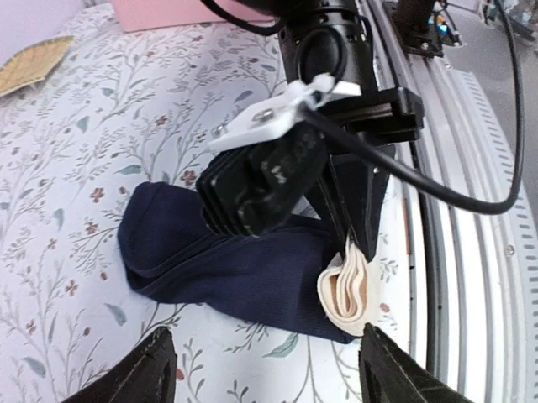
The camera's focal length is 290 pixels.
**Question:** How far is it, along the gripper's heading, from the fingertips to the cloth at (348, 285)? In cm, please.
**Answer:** about 6.1 cm

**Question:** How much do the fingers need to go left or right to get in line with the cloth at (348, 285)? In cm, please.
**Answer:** 4.8 cm to the right

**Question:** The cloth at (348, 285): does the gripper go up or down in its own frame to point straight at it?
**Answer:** down

